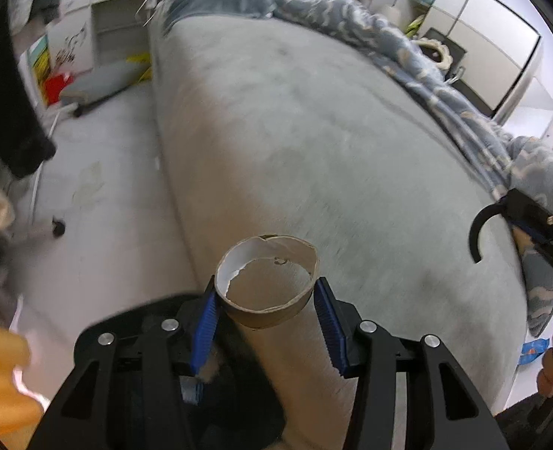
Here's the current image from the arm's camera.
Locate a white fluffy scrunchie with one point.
Not in this picture
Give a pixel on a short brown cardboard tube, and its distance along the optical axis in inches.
266,313, 3.7 in
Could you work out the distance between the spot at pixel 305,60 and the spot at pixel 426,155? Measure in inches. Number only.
10.4
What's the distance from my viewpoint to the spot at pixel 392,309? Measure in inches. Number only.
5.2
